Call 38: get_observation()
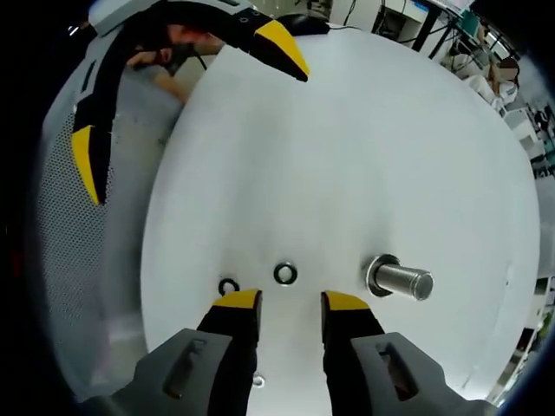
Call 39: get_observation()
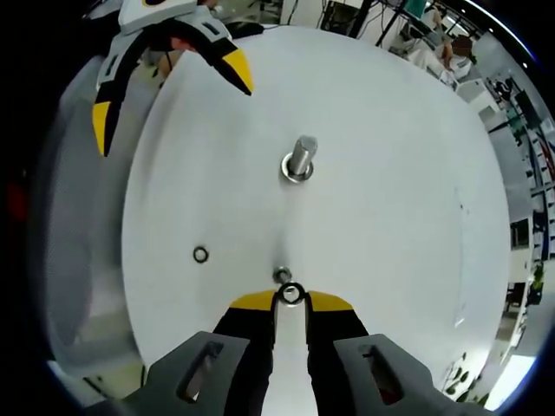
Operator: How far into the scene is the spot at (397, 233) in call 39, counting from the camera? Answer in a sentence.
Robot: The distance from the camera to the spot at (397, 233) in call 39 is 21.7 cm.
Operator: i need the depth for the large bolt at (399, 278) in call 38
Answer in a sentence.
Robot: The large bolt at (399, 278) in call 38 sits 9.5 cm from the camera.
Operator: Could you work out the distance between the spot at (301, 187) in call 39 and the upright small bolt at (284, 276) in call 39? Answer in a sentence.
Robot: distance from the spot at (301, 187) in call 39 to the upright small bolt at (284, 276) in call 39 is roughly 10.1 cm
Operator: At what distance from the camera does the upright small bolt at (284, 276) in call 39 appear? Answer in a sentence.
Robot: The upright small bolt at (284, 276) in call 39 has a depth from the camera of 18.7 cm.
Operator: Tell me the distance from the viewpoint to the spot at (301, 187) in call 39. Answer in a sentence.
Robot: Seen from the camera, the spot at (301, 187) in call 39 lies at a depth of 21.1 cm.
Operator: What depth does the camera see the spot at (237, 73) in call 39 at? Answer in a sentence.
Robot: The spot at (237, 73) in call 39 has a depth from the camera of 12.3 cm.
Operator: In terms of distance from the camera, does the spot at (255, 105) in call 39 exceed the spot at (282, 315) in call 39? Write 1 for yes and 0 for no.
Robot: 1
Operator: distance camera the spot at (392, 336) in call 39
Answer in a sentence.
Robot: The distance from the camera to the spot at (392, 336) in call 39 is 19.0 cm.
